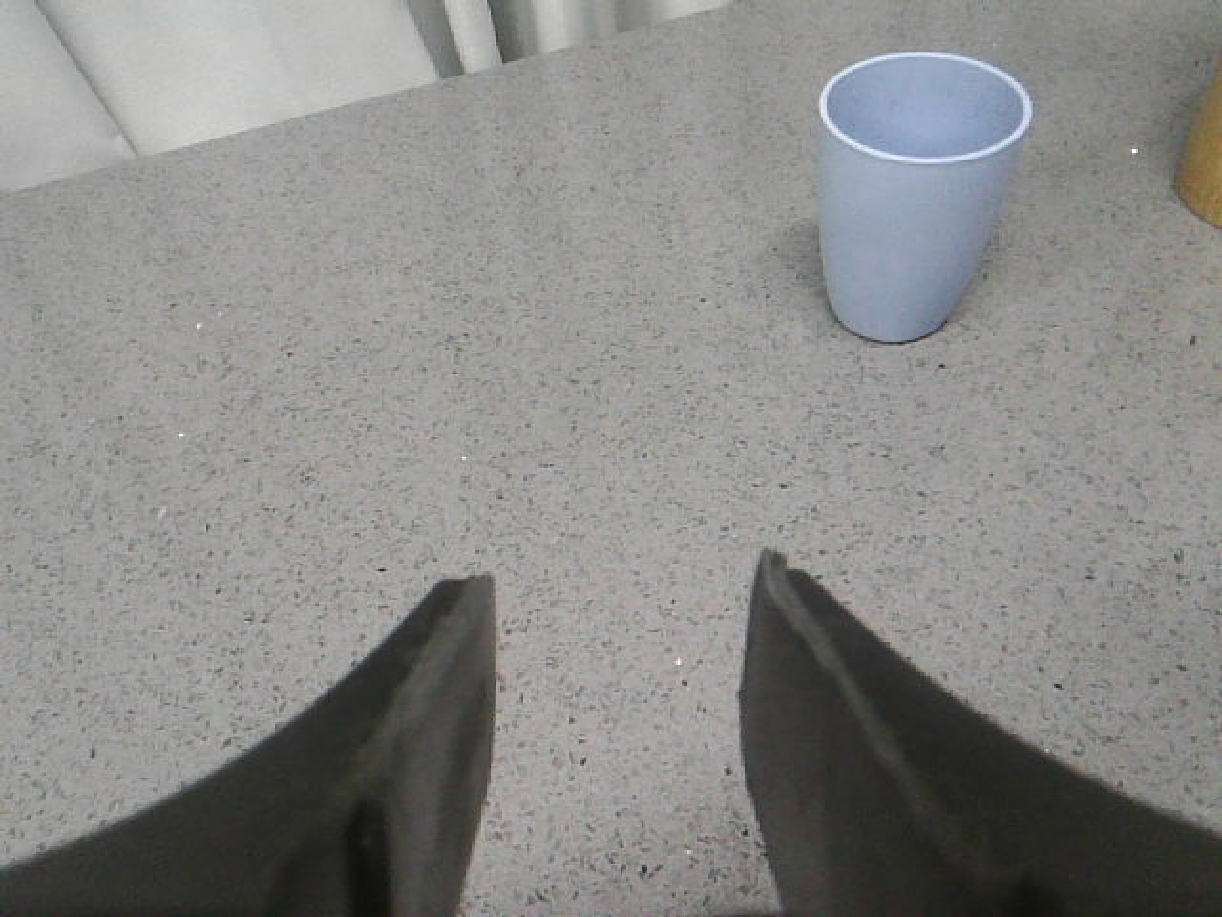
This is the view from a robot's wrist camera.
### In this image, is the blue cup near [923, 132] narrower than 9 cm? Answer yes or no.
yes

